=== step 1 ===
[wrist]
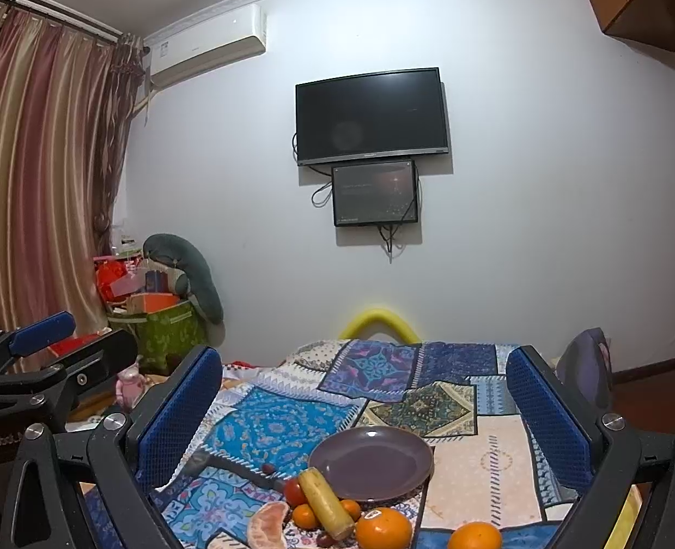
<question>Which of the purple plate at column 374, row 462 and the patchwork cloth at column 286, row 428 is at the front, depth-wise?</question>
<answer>Pretty sure it's the purple plate.</answer>
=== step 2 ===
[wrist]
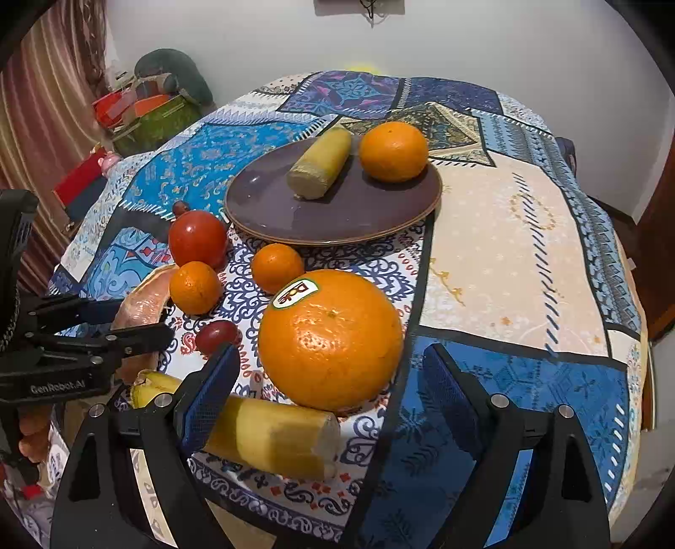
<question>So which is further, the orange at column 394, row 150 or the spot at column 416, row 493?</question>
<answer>That's the orange at column 394, row 150.</answer>
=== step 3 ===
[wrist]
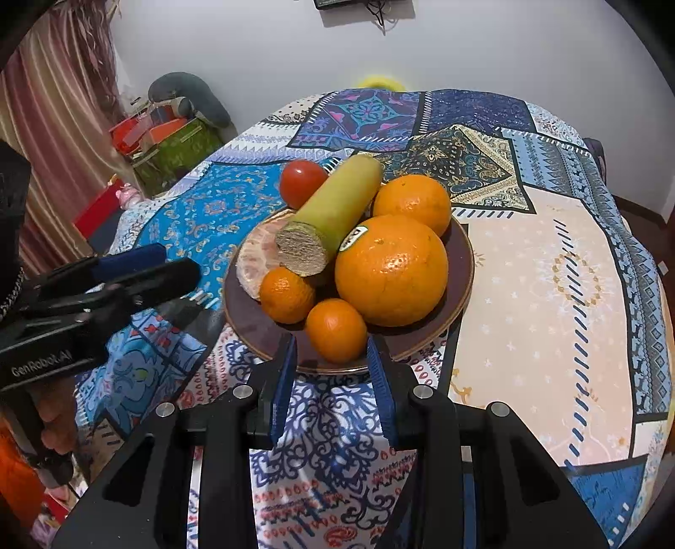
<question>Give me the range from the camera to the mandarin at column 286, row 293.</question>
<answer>Looks like 0.16 meters.</answer>
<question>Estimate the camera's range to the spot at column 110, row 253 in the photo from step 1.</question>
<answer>Approximately 1.84 meters.</answer>
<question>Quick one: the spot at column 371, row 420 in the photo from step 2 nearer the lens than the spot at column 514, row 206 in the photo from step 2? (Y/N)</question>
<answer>Y</answer>
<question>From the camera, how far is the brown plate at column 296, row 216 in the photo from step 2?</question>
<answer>The depth is 0.21 meters.</answer>
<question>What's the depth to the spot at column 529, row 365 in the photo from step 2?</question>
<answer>That's 0.12 meters.</answer>
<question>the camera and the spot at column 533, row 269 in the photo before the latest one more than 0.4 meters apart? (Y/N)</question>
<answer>N</answer>
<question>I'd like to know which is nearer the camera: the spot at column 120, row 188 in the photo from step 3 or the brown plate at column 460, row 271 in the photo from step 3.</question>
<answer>Closer: the brown plate at column 460, row 271 in the photo from step 3</answer>
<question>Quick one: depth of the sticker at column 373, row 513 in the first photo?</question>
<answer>Depth: 0.33 meters.</answer>
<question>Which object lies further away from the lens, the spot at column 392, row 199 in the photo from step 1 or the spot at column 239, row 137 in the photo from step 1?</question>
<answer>The farther one is the spot at column 239, row 137 in the photo from step 1.</answer>
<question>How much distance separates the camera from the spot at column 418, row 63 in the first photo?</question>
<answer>Looks like 1.41 meters.</answer>
